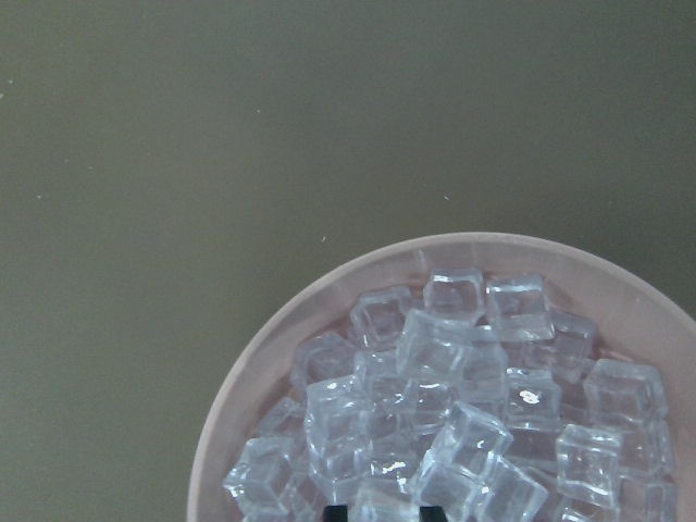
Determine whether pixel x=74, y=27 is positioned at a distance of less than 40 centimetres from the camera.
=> Yep.
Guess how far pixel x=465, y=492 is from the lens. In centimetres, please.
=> Estimated at 19.8 centimetres.
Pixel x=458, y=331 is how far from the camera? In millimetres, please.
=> The camera is 204 millimetres from pixel x=458, y=331.
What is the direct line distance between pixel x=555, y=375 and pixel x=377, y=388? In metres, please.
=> Roughly 0.074 metres.
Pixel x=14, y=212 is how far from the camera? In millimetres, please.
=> I'd estimate 283 millimetres.
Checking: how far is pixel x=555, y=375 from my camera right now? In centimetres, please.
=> It's about 21.0 centimetres away.
